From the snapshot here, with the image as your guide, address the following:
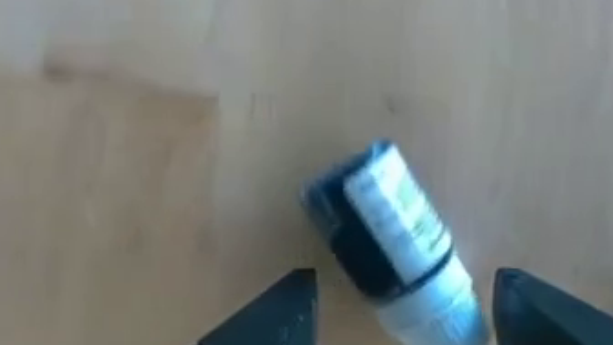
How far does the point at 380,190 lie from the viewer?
0.094m

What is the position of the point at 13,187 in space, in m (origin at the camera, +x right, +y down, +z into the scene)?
(-0.053, 0.003, 0.114)

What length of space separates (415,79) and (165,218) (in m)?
0.053

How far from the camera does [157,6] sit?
0.369ft

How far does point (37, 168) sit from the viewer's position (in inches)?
4.50

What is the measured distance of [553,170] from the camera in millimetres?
109

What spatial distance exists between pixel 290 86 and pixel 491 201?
0.043m

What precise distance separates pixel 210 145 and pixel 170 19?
24 millimetres

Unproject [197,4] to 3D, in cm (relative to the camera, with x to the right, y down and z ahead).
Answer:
(-1.9, -3.0, 11.2)

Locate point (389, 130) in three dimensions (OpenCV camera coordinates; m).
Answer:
(0.016, -0.008, 0.111)

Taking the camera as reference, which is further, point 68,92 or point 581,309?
point 68,92

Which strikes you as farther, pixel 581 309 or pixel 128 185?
pixel 128 185

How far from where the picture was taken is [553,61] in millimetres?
109

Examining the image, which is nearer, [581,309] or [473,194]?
[581,309]

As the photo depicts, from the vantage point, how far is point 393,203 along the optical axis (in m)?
0.094

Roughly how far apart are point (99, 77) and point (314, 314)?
0.058m

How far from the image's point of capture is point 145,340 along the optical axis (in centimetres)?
11.4

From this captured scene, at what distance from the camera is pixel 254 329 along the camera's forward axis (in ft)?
0.265

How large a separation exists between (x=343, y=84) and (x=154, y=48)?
3.5 centimetres

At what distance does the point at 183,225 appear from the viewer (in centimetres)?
11.3

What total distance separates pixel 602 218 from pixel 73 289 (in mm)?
101
